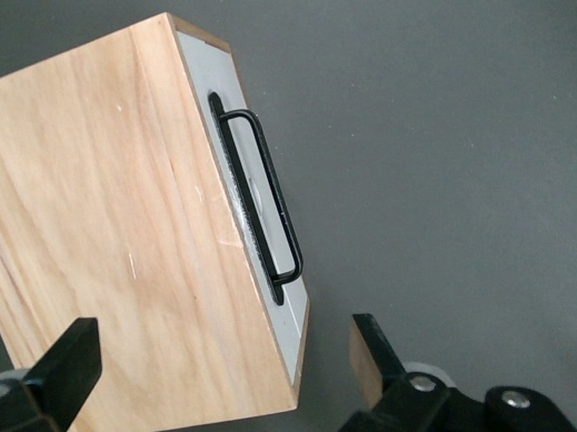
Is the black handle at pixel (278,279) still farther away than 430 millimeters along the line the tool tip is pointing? no
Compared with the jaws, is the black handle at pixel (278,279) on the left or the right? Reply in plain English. Looks like right.
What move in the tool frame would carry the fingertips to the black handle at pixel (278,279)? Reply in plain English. Move 33 millimeters to the right, 50 millimeters down and 234 millimeters forward.
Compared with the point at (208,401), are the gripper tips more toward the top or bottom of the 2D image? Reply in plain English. The gripper tips are nearer the top of the 2D image than the point at (208,401).
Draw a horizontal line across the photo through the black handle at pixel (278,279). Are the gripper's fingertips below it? Yes.
